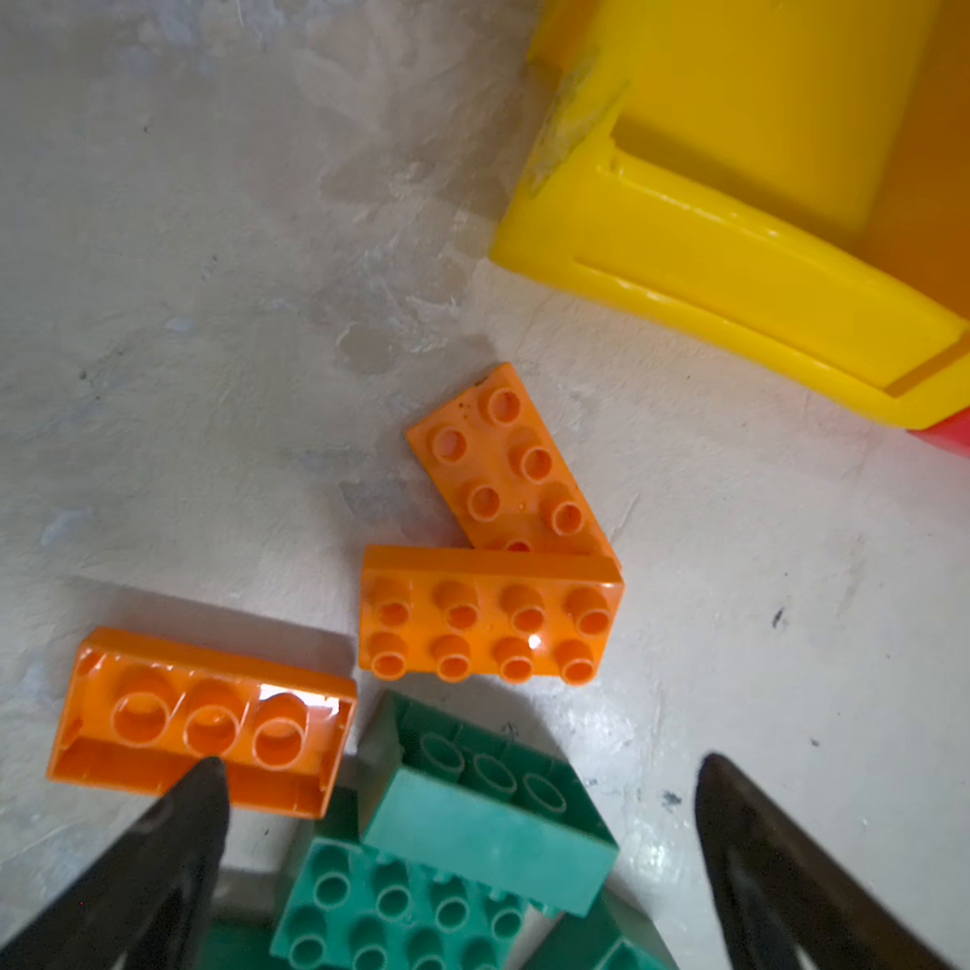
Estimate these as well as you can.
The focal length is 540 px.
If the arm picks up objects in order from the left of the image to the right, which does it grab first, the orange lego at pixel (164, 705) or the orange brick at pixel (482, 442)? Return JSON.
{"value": "the orange lego"}

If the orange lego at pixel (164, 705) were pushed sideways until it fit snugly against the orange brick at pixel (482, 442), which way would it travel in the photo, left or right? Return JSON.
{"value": "right"}

